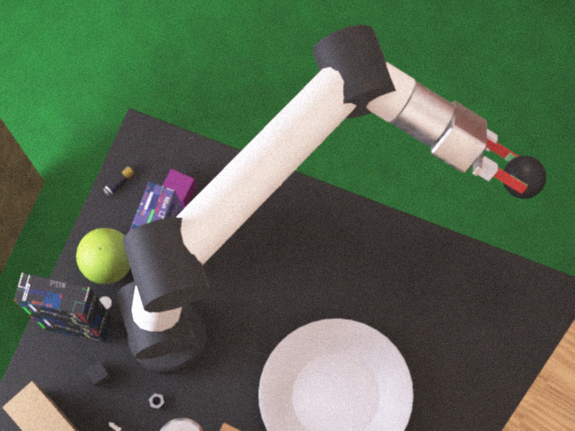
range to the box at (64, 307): 2.01 m.
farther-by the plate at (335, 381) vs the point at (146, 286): 0.34 m.
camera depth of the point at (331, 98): 1.89 m.
